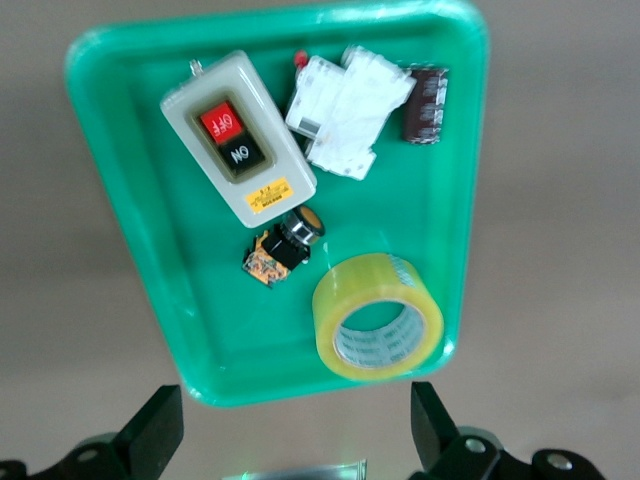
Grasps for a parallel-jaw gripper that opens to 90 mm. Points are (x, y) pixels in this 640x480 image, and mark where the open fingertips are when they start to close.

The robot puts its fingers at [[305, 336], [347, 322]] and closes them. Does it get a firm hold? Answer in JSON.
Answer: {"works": true}

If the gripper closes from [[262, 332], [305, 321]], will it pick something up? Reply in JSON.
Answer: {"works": false, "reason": "finger_hits_object"}

